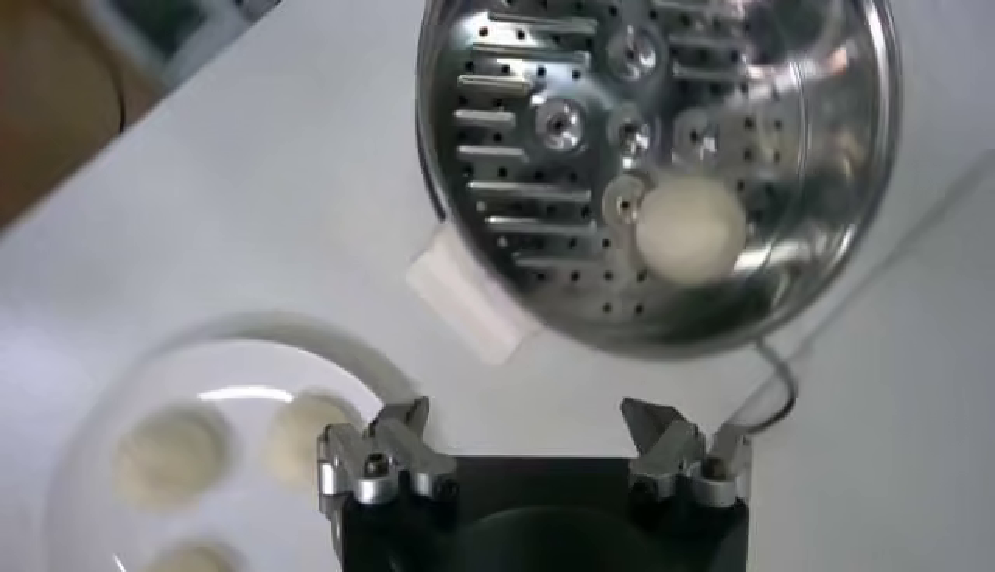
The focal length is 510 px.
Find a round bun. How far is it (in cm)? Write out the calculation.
Position in the image: (692, 216)
Edges: (691, 176), (691, 286)
Size in the image = 286 − 176 = 110 px
Real size ≈ 7.4 cm
Distance = focal length × real size / size in the image = 510 × 7.4 / 110 = 34.3 cm
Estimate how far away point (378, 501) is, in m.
0.136
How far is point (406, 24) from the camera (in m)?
0.474
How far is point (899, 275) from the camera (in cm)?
56.1
